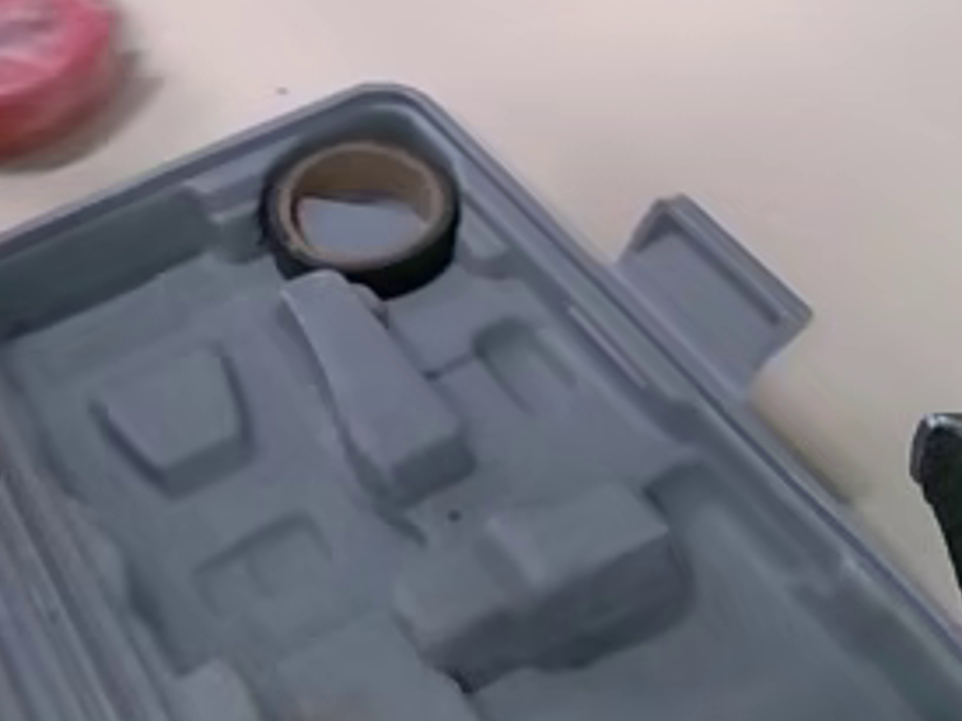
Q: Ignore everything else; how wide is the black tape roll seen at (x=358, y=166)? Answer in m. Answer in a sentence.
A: Measured across, the black tape roll seen at (x=358, y=166) comes to 0.044 meters.
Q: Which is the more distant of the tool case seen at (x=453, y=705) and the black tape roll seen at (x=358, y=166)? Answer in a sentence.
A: Of the tool case seen at (x=453, y=705) and the black tape roll seen at (x=358, y=166), the more remote from the camera is the black tape roll.
